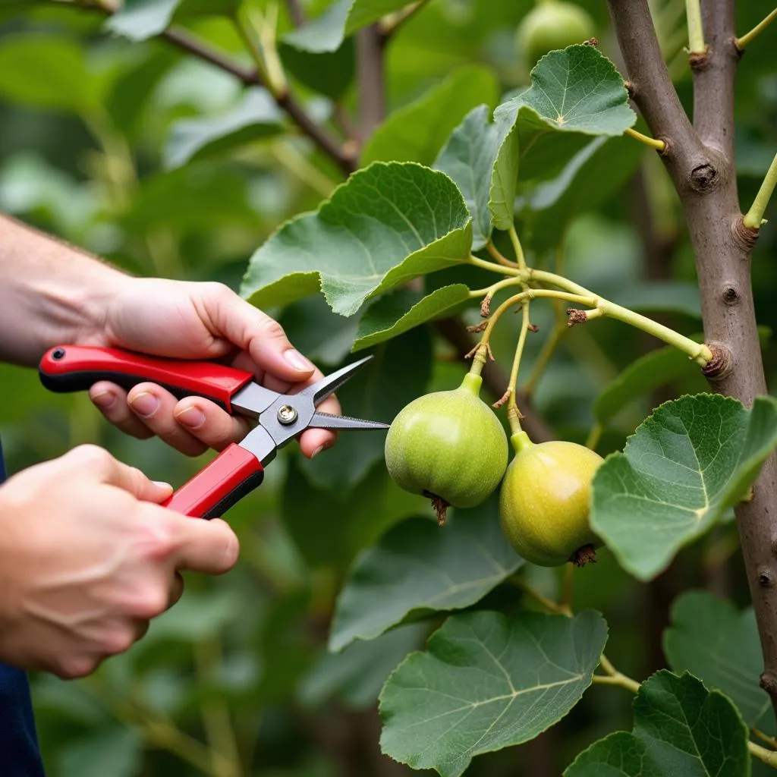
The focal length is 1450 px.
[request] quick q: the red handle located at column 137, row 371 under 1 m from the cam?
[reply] Yes
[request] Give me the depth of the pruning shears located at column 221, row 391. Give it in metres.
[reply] 0.753 m
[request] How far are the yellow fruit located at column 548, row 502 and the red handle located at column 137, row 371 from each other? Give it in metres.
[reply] 0.257 m
